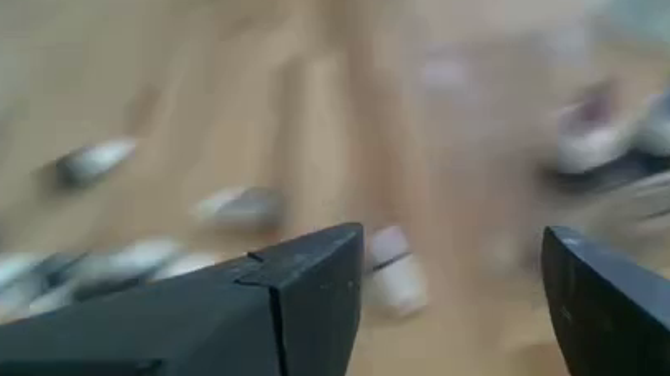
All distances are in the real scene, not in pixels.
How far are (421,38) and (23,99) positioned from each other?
31.1 cm

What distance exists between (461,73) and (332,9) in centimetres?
14.1

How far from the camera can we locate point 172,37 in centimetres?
46.9

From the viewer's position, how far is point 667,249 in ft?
0.948

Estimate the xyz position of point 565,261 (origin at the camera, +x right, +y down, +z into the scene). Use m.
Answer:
(0.040, 0.013, 0.088)

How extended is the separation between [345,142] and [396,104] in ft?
0.170

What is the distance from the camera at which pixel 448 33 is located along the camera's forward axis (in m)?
0.437

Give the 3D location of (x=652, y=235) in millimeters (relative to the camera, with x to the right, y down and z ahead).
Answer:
(188, 29, 296)

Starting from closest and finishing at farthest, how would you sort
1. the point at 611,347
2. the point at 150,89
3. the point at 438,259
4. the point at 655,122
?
the point at 611,347
the point at 655,122
the point at 438,259
the point at 150,89

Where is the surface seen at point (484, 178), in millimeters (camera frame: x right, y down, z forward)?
(97, -6, 337)

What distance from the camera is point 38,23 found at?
1.638 feet

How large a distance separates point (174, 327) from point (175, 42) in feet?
1.467

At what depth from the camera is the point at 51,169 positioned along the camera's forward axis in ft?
1.260

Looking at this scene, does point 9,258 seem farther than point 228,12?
No

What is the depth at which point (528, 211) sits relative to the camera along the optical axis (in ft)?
1.037

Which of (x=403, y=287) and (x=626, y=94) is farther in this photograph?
(x=626, y=94)

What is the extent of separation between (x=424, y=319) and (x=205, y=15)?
341mm

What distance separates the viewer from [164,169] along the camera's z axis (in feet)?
1.224

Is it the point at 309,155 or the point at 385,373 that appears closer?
the point at 385,373

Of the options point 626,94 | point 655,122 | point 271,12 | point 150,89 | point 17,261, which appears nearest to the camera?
point 655,122

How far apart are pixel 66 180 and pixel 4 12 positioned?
24.1 centimetres

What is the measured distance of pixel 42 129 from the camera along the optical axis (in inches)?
16.18

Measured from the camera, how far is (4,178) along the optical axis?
15.10 inches
